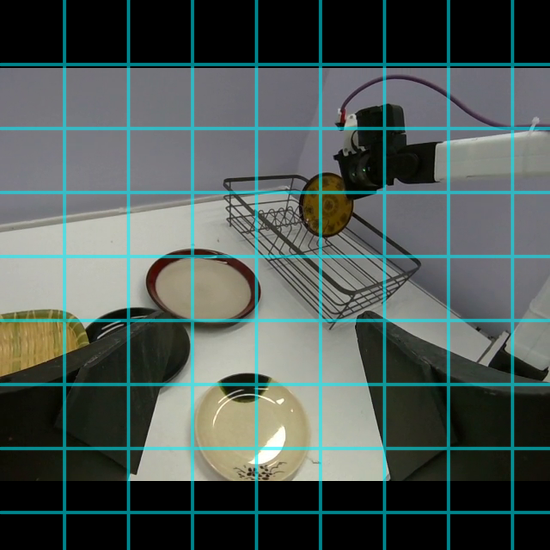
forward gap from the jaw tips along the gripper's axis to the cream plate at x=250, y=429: 42 millimeters
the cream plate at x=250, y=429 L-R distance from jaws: 29 millimeters left
